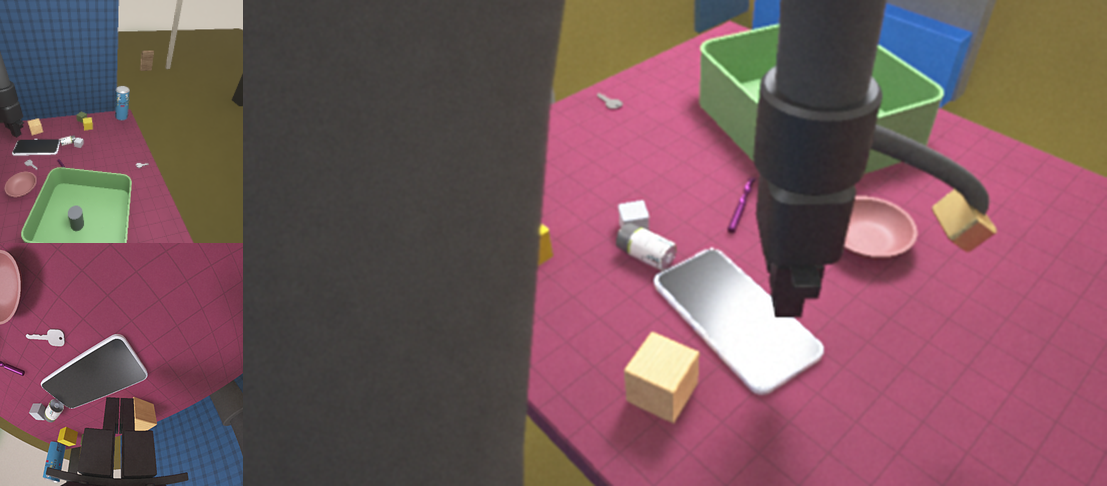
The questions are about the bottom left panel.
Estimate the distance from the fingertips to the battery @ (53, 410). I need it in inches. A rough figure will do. roughly 5 in
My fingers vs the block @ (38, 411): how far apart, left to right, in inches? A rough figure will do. 6 in to the left
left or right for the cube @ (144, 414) right
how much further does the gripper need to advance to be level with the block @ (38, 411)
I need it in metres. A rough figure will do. roughly 0.04 m
